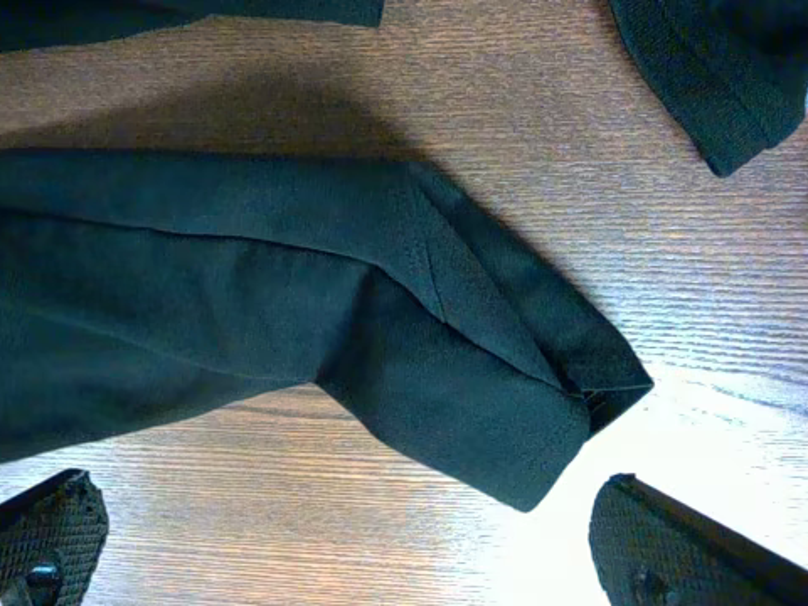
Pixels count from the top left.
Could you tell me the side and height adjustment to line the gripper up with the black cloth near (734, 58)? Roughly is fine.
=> right 111 mm; up 70 mm
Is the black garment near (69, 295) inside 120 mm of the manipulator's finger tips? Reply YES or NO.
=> NO
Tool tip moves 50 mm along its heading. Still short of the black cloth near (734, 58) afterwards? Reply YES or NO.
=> YES
